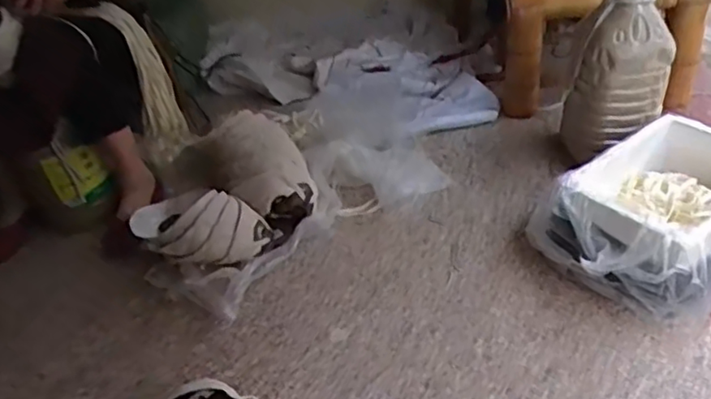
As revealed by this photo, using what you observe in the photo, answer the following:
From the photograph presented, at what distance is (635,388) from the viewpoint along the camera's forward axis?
37.03 inches

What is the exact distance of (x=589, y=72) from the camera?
49.04 inches

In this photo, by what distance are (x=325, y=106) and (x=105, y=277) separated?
2.252 feet

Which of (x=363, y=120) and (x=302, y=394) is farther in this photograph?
(x=363, y=120)

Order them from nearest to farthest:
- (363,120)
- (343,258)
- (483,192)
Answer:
(343,258)
(483,192)
(363,120)

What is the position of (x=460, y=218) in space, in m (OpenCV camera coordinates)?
(0.210, 0.038, 1.255)

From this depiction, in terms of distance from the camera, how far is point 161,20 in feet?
5.097

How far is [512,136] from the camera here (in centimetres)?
148.1

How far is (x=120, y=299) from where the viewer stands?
1091mm

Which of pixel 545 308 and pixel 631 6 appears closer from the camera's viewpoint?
pixel 545 308

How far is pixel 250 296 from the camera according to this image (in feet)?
3.576

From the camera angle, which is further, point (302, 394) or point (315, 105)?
point (315, 105)

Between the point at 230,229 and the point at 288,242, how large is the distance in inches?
4.64

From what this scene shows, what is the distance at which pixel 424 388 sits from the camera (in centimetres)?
96.7

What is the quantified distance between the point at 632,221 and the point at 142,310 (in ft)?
2.725

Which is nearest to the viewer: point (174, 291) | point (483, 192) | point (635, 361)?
point (635, 361)

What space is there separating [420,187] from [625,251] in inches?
17.63

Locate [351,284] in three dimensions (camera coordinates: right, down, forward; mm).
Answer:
(-8, 153, 1131)

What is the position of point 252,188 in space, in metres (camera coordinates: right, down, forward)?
(-0.190, -0.020, 1.162)

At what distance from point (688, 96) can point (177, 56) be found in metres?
1.264

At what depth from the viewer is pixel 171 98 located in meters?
1.421

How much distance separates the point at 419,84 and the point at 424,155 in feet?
0.853

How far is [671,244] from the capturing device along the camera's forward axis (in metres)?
0.924
